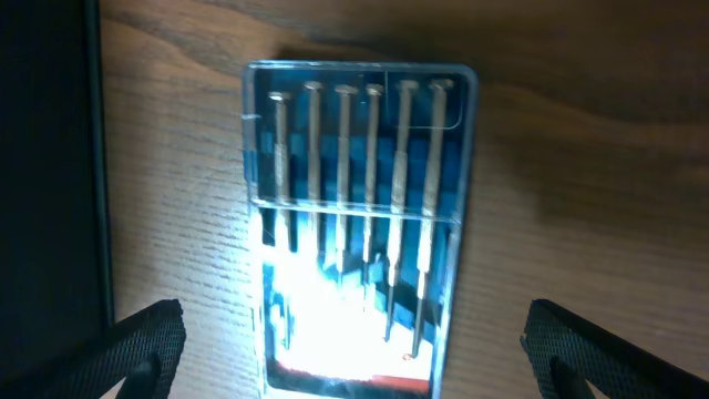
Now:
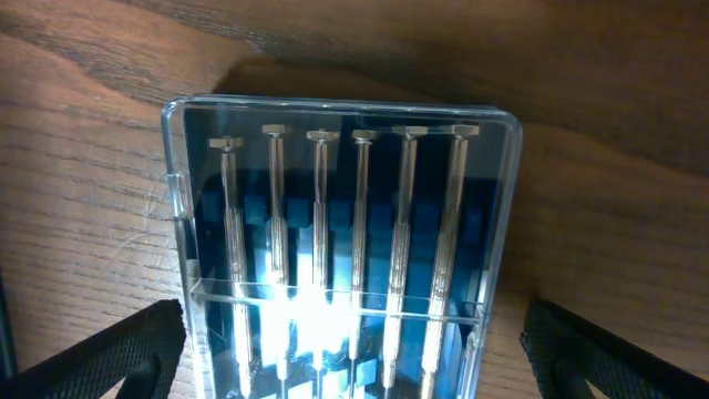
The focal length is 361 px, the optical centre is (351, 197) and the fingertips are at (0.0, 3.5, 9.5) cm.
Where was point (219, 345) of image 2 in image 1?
[271, 241]
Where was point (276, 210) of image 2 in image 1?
[313, 144]
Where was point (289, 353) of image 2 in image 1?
[319, 248]
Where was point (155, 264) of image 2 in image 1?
[221, 195]
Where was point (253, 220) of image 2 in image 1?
[296, 152]
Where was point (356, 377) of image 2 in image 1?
[368, 275]
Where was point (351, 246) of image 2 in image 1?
[363, 172]
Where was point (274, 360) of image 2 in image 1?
[308, 254]
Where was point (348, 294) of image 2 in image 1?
[363, 205]
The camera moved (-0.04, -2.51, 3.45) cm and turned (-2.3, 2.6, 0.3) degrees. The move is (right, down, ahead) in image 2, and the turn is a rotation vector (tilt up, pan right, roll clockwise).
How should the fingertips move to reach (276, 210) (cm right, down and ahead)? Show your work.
Same point in image 1: (313, 144)
Lens distortion: small
Without the rotation = (313, 144) rotated by (2.3, -2.6, -0.3) degrees = (296, 129)
Parallax in y = 129 - 210 = -81 px
Pixels from centre = 129 - 197 = -68 px
Depth = (focal length · move down - pixels from centre · move ahead) / parallax = (361 · (-2.51) - (-68) · 3.45) / (-81) = (-906.11 - (-234.6)) / (-81) = -671.51 / (-81) = 8.3 cm
Right of the camera = (x - centre x) · depth / focal length = (276 - 351) · 8.3 / 361 = -1.7 cm
Down from the camera = (y - centre y) · depth / focal length = (210 - 197) · 8.3 / 361 = 0.3 cm
Offset = (right, down, depth) - fingertips = (-1.7, 0.3, 8.3) - (0.0, 3.5, 9.5) = (-1.7, -3.2, -1.2) cm
Between the fingers? no
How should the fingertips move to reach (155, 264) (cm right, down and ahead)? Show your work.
Same point in image 1: (221, 195)
Lens distortion: small
Without the rotation = (221, 195) rotated by (2.3, -2.6, -0.3) degrees = (202, 181)
Parallax in y = 181 - 264 = -83 px
Pixels from centre = 181 - 197 = -16 px
Depth = (focal length · move down - pixels from centre · move ahead) / parallax = (361 · (-2.51) - (-16) · 3.45) / (-83) = (-906.11 - (-55.2)) / (-83) = -850.91 / (-83) = 10.3 cm
Right of the camera = (x - centre x) · depth / focal length = (155 - 351) · 10.3 / 361 = -5.6 cm
Down from the camera = (y - centre y) · depth / focal length = (264 - 197) · 10.3 / 361 = 1.9 cm
Offset = (right, down, depth) - fingertips = (-5.6, 1.9, 10.3) - (0.0, 3.5, 9.5) = (-5.6, -1.6, 0.8) cm
Between the fingers? no
